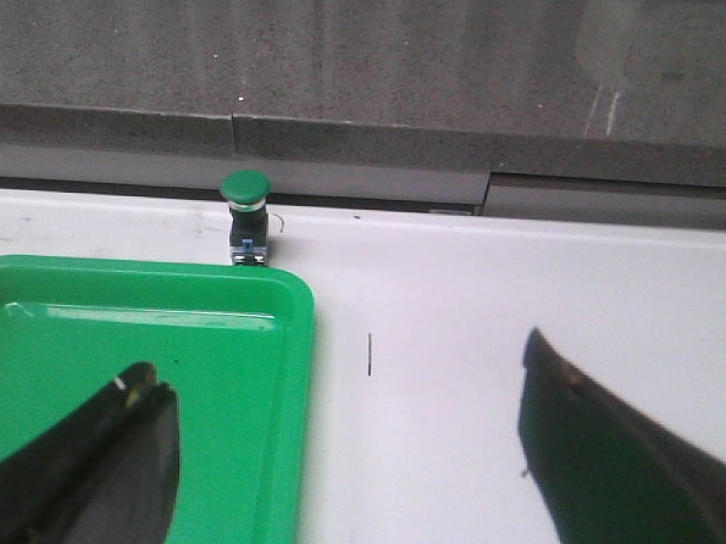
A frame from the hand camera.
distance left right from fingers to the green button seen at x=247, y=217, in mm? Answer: 71 millimetres to the left
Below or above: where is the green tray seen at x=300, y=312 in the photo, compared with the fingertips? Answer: above
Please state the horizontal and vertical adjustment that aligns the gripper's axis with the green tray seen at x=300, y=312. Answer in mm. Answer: 27 millimetres to the left and 130 millimetres down
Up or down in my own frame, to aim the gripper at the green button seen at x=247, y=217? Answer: down
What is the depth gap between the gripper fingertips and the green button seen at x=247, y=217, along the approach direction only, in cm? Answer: 34.1 centimetres
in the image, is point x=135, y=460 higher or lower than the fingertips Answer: lower
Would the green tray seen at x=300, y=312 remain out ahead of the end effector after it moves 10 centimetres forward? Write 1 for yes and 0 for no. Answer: 1
